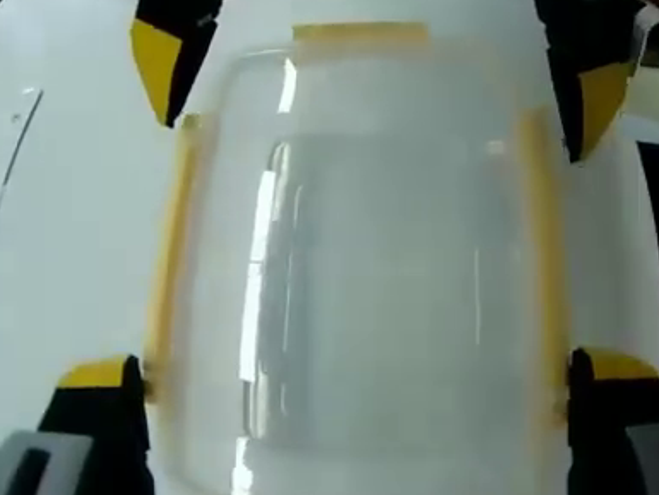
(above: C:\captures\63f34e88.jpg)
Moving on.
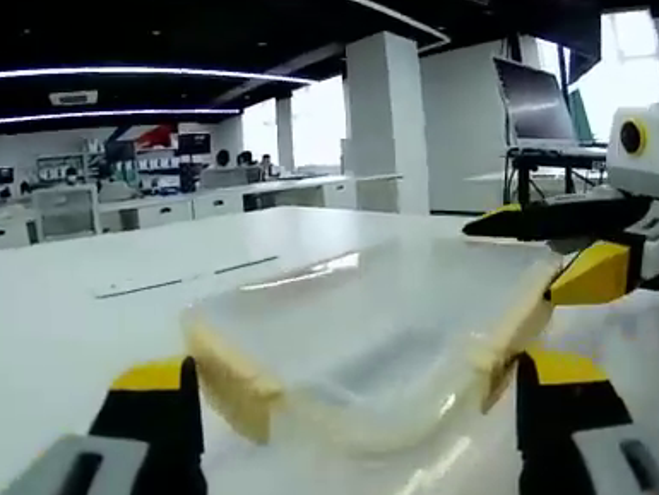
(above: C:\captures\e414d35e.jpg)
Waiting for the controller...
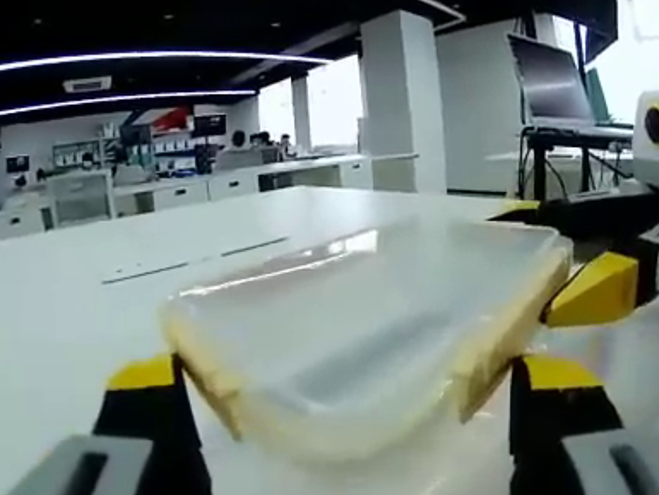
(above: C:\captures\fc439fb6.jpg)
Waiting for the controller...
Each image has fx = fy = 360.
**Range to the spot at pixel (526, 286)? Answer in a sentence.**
From where the picture was taken, the spot at pixel (526, 286) is about 5.1 inches away.

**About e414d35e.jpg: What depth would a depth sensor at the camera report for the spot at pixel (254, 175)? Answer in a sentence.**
In camera coordinates, the spot at pixel (254, 175) has a depth of 170.1 inches.

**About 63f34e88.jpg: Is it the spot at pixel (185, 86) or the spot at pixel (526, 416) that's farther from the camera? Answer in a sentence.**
Of the pair the spot at pixel (185, 86) and the spot at pixel (526, 416), the one farther out is the spot at pixel (526, 416).

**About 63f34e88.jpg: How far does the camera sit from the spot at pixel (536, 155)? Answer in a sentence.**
The camera is separated from the spot at pixel (536, 155) by 7.7 inches.

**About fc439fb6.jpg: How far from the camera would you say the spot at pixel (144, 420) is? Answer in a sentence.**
The camera depth at the spot at pixel (144, 420) is 3.1 inches.

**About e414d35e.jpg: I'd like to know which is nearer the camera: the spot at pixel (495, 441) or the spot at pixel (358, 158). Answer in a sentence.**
When the spot at pixel (495, 441) and the spot at pixel (358, 158) are compared by distance to the camera, the closer is the spot at pixel (495, 441).

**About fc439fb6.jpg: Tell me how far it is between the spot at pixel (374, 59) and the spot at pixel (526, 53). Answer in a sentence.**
The distance of the spot at pixel (374, 59) from the spot at pixel (526, 53) is about 158.5 inches.

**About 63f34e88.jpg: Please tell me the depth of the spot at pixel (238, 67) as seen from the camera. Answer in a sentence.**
Seen from the camera, the spot at pixel (238, 67) lies at a depth of 9.6 inches.

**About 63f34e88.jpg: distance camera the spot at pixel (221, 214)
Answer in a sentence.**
From where the picture was taken, the spot at pixel (221, 214) is about 8.4 inches away.

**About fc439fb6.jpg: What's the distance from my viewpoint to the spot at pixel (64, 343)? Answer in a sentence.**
In camera coordinates, the spot at pixel (64, 343) has a depth of 10.0 inches.

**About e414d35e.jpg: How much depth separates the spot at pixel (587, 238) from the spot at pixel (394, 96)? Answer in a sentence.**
The range offset of the spot at pixel (394, 96) beyond the spot at pixel (587, 238) is 152.7 inches.

